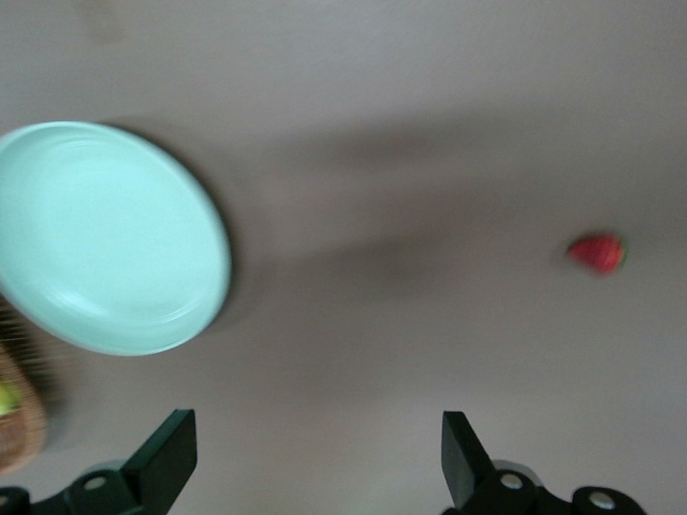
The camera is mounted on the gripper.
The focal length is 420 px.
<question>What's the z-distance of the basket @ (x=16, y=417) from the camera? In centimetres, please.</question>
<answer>around 42.1 centimetres</answer>
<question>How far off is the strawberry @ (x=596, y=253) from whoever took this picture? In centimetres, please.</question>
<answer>around 31.1 centimetres</answer>
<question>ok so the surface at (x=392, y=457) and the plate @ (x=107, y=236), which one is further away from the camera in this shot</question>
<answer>the surface at (x=392, y=457)</answer>
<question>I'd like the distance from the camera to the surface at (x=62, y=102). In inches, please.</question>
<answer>around 12.1 inches</answer>
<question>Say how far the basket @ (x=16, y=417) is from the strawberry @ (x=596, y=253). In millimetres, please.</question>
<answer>around 560 millimetres</answer>
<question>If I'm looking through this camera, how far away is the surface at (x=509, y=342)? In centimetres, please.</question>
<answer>around 36.7 centimetres</answer>
